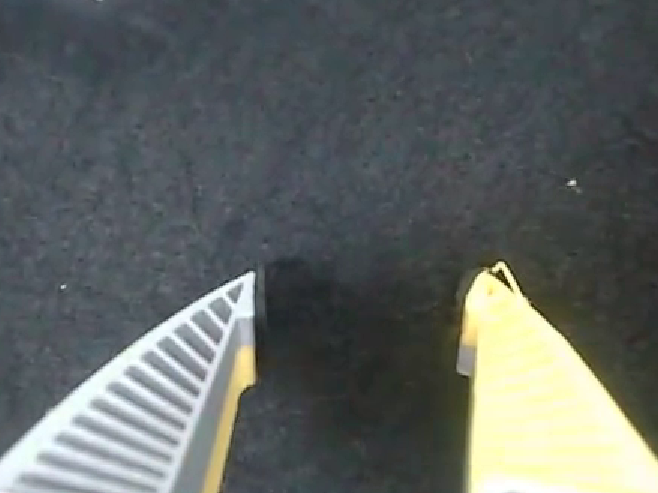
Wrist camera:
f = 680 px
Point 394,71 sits 14.6 cm from the camera.
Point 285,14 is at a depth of 14.5 cm.
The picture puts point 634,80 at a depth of 14.3 cm.
